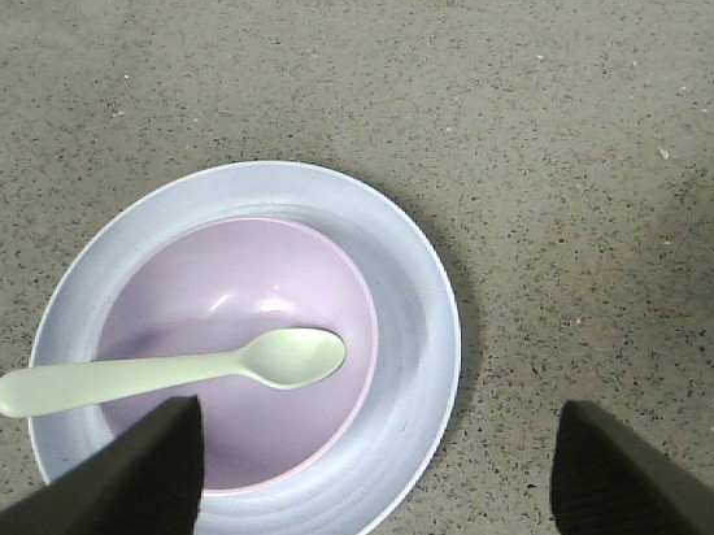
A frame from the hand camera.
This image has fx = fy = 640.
* **the spoon at pixel (284, 357) lateral side vs the fingertips:** left
* **the lilac bowl at pixel (242, 278) left/right of gripper:** left
* **TCP advance needed to reach the lilac bowl at pixel (242, 278):** 228mm
